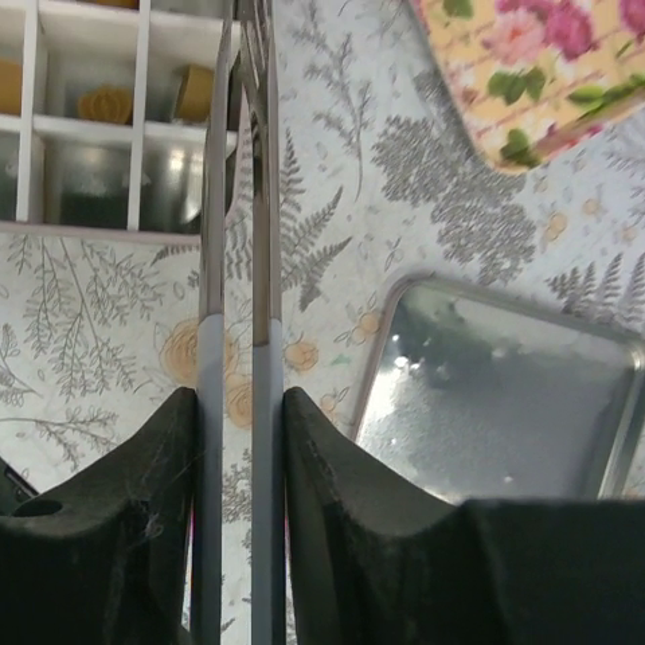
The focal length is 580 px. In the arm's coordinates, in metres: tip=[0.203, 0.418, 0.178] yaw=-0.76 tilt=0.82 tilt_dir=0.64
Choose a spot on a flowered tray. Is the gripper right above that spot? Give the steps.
Flowered tray: pixel (555, 63)
Where the gripper would land: (187, 341)
Offset right in the image ≈ 0.213 m
Offset up in the image ≈ 0.157 m
Image right, in the arm's axes = (cos(yaw), sin(yaw)) = (cos(-0.76), sin(-0.76)) = (0.725, -0.689)
Image up, in the arm's axes = (-sin(yaw), cos(yaw)) = (0.689, 0.725)
Move = offset right · image right + offset up · image up = 0.213 · (0.725, -0.689) + 0.157 · (0.689, 0.725) = (0.263, -0.033) m
New position = tip + move = (0.203, 0.418) + (0.263, -0.033) = (0.466, 0.385) m
Distance to move = √(0.263² + (-0.033)²) = 0.265 m
Lined up (within 0.02 m)? 0.265 ≥ 0.02, so no
